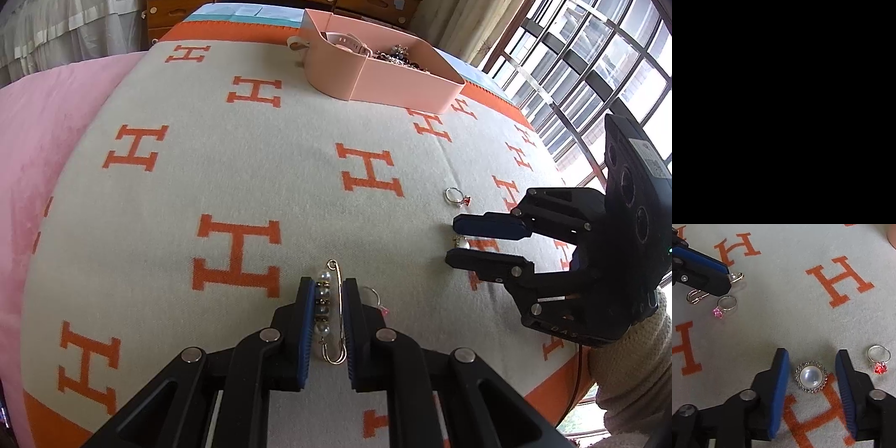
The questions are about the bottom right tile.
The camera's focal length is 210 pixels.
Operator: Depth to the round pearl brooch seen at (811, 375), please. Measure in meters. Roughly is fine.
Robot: It's about 0.12 meters away.
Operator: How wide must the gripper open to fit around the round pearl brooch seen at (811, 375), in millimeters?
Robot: It measures about 20 millimeters.
